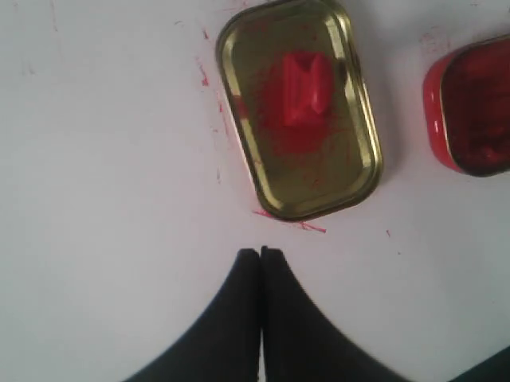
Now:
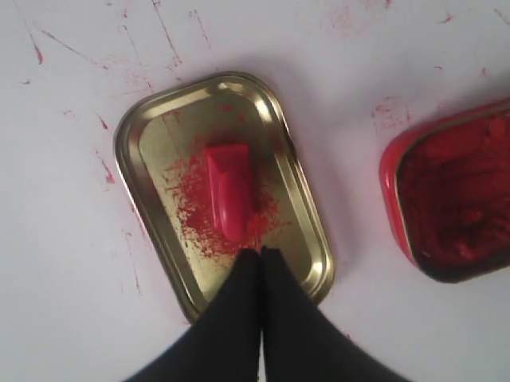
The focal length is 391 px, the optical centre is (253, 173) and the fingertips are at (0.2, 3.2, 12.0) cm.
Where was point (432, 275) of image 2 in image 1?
[466, 171]
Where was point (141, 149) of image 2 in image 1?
[235, 56]
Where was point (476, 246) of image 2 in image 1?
[499, 152]
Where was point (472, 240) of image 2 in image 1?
[496, 147]
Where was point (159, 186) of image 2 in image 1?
[245, 90]
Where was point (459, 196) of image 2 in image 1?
[487, 111]
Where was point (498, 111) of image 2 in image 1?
out of view
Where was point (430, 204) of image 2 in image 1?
[464, 115]
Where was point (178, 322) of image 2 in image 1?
[249, 214]
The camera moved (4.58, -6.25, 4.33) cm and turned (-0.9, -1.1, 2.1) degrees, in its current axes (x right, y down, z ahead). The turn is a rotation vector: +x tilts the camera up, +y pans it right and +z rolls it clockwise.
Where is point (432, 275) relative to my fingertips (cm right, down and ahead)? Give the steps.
In image 1: (466, 171)
Lens distortion: small
Corrected for the turn = (466, 171) rotated by (0.9, 1.1, -2.1) degrees = (476, 157)
Parallax in y = 157 - 275 = -118 px
Pixels from centre = 157 - 173 = -16 px
Depth = (focal length * move down - pixels from centre * move ahead) / parallax = (391 * (-6.25) - (-16) * 4.33) / (-118) = (-2443.75 - (-69.28)) / (-118) = -2374.47 / (-118) = 20.1 cm
Right of the camera = (x - centre x) * depth / focal length = (432 - 253) * 20.1 / 391 = 9.2 cm
Down from the camera = (y - centre y) * depth / focal length = (275 - 173) * 20.1 / 391 = 5.2 cm
From the fingertips = (right, down, depth) - fingertips = (9.2, 5.2, 20.1) - (0.2, 3.2, 12.0) = (9.0, 2.0, 8.1) cm
Between the fingers? no
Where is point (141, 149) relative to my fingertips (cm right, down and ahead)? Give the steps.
In image 1: (235, 56)
Lens distortion: small
Corrected for the turn = (235, 56) rotated by (0.9, 1.1, -2.1) degrees = (238, 50)
Parallax in y = 50 - 149 = -99 px
Pixels from centre = 50 - 173 = -123 px
Depth = (focal length * move down - pixels from centre * move ahead) / parallax = (391 * (-6.25) - (-123) * 4.33) / (-99) = (-2443.75 - (-532.59)) / (-99) = -1911.16 / (-99) = 19.3 cm
Right of the camera = (x - centre x) * depth / focal length = (141 - 253) * 19.3 / 391 = -5.5 cm
Down from the camera = (y - centre y) * depth / focal length = (149 - 173) * 19.3 / 391 = -1.2 cm
From the fingertips = (right, down, depth) - fingertips = (-5.5, -1.2, 19.3) - (0.2, 3.2, 12.0) = (-5.7, -4.4, 7.3) cm
Between the fingers? no
